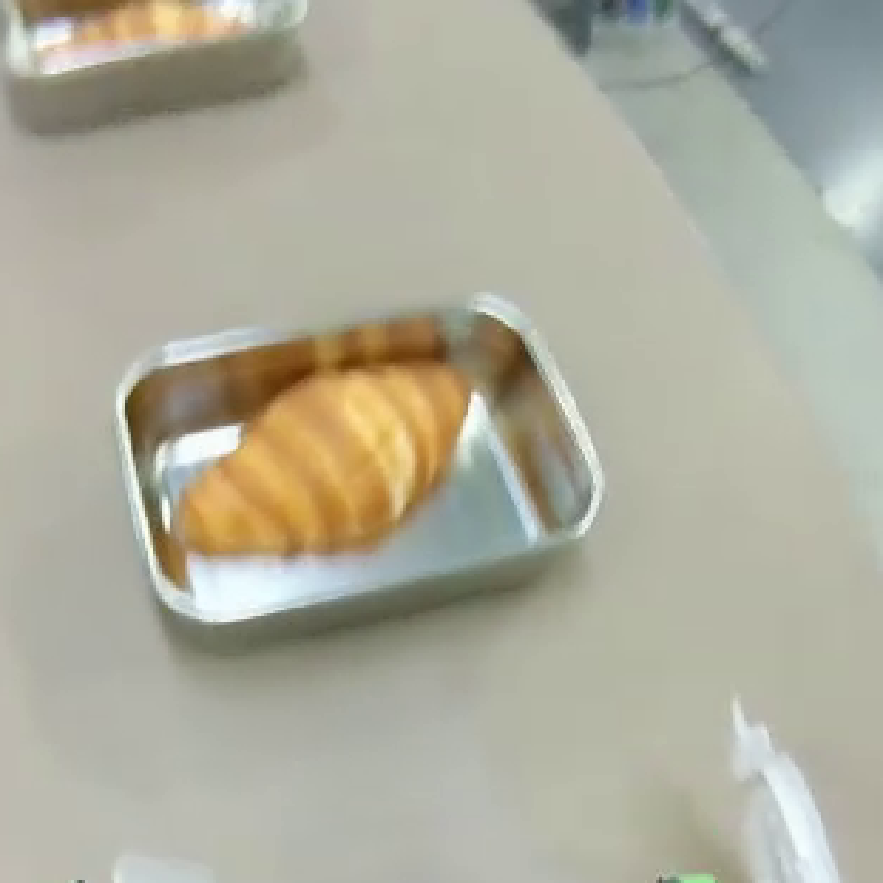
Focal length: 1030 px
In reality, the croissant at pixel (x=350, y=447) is 0.073 m wide.
